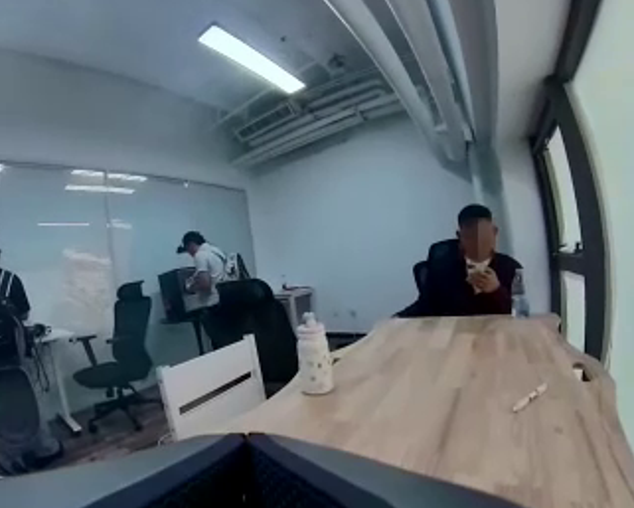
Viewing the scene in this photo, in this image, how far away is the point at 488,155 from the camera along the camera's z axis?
259.1 centimetres

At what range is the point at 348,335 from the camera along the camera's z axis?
390.4 centimetres

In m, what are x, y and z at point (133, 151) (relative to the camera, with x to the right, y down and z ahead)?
(-1.952, -1.189, 2.803)

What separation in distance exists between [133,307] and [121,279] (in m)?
0.63

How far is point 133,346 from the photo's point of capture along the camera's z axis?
6.645ft

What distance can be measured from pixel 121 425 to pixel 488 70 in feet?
10.92

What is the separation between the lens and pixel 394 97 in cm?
302.5

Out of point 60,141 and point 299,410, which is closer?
point 299,410

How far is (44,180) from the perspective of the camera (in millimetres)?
1990

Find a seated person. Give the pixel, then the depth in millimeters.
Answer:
(476,273), 1333 millimeters

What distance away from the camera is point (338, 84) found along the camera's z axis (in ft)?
10.68

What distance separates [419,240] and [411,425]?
310.3 centimetres

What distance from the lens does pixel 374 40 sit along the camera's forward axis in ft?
4.02

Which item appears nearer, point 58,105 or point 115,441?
point 115,441

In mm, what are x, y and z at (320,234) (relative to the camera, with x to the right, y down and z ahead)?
(56, -264, 4014)

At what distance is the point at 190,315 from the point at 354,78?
10.089 ft

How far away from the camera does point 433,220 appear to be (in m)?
3.32

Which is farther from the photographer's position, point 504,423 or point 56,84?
point 56,84
